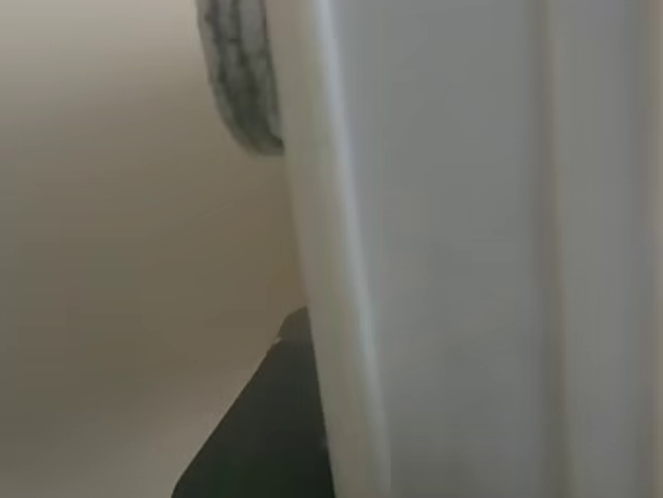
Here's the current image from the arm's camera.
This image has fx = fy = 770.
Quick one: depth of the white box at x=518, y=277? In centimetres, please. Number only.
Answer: 5.5
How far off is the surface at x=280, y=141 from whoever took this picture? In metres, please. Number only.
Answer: 0.066
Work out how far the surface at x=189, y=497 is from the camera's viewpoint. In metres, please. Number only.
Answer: 0.062
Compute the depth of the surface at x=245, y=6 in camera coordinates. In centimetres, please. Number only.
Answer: 6.3
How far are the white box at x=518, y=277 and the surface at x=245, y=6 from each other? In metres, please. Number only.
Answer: 0.031
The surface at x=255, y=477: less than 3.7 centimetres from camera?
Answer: No
